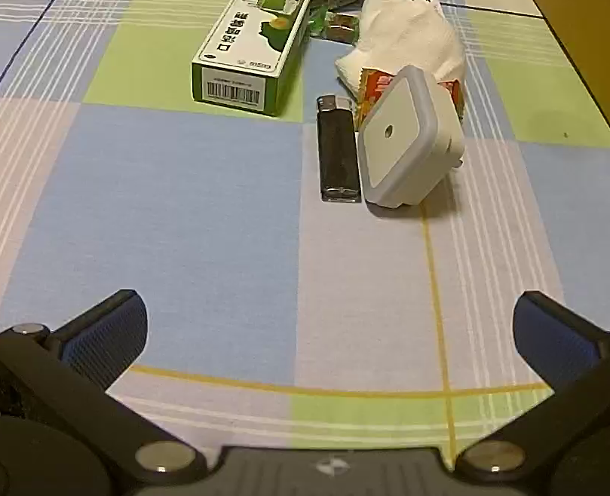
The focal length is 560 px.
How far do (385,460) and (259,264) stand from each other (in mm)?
230

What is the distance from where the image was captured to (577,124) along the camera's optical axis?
0.38 meters

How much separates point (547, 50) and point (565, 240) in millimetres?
216

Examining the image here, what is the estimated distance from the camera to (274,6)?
381 millimetres

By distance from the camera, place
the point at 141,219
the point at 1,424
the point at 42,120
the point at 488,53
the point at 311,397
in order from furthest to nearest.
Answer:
the point at 488,53
the point at 42,120
the point at 141,219
the point at 311,397
the point at 1,424

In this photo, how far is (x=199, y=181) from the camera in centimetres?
32.0

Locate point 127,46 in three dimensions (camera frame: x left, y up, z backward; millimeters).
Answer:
(135, 147, -389)

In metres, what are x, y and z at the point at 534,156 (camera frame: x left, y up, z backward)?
(-0.156, 0.059, -0.359)

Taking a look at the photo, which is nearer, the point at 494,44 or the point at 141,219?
the point at 141,219

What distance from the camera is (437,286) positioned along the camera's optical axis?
29.3cm

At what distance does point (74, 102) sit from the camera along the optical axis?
34.8 cm

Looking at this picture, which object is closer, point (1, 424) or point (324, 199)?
point (1, 424)

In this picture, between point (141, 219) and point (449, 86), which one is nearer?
point (141, 219)

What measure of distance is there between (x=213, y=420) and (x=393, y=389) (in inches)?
3.30

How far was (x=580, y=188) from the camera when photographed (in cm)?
34.3

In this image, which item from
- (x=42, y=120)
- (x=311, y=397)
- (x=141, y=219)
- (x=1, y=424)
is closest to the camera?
(x=1, y=424)

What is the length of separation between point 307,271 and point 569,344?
193 millimetres

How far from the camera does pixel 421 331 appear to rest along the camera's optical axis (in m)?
0.28

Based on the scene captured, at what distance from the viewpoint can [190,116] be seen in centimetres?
35.1

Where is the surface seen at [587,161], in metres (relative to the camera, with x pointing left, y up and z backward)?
(-0.200, 0.056, -0.360)

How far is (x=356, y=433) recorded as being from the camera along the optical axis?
246 mm

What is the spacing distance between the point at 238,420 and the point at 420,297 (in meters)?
0.11

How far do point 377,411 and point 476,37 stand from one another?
13.14 inches
